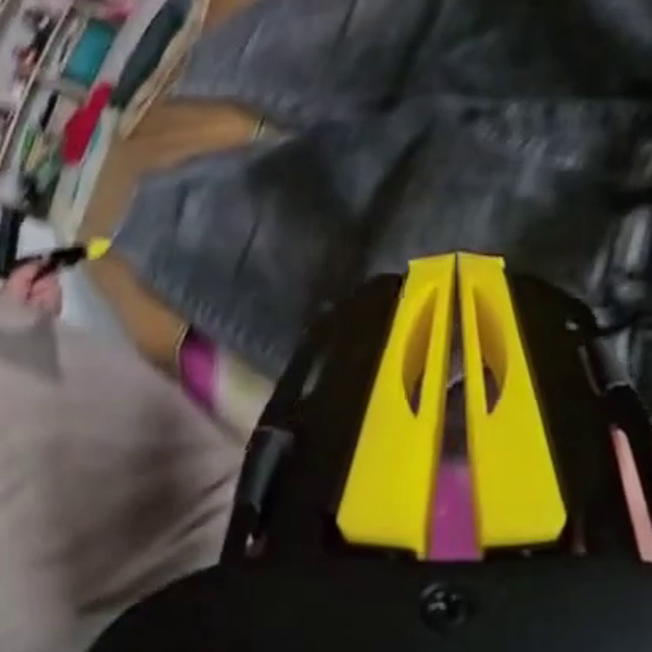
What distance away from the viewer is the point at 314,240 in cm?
43.5

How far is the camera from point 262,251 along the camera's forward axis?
502mm

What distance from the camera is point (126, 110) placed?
1105 mm

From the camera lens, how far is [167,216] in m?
0.736

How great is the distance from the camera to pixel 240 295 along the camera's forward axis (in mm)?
524

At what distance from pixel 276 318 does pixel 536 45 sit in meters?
0.347

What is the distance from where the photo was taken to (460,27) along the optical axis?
0.333 m

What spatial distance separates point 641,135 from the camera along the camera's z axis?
21.3cm

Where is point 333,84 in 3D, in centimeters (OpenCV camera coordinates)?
(-0.3, -26.9, 46.9)

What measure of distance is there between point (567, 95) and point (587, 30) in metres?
0.053

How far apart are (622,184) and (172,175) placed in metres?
0.729

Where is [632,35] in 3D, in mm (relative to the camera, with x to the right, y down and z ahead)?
(193, -193, 207)

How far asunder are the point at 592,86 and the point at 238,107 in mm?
541

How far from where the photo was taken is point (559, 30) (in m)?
0.255

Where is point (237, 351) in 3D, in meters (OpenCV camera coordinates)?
(-0.101, 0.029, 0.519)

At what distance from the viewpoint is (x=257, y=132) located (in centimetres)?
58.6
